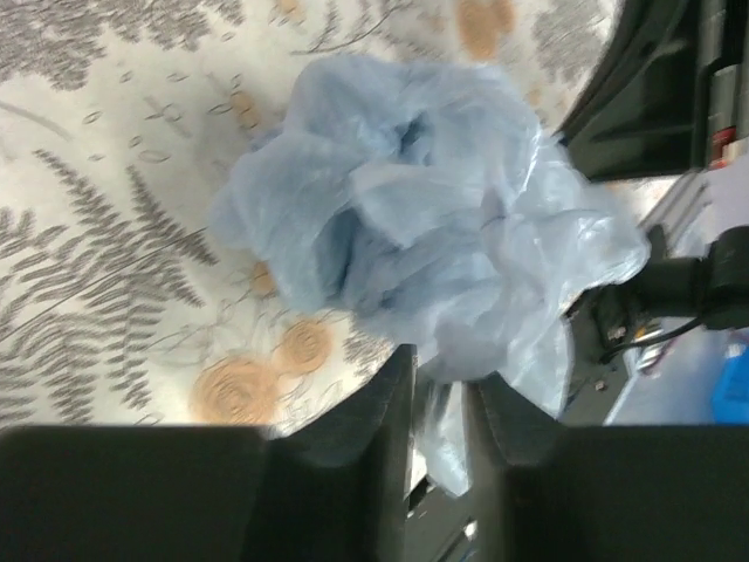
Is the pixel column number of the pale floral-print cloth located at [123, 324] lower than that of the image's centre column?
Yes
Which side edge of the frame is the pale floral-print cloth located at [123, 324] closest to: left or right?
Left
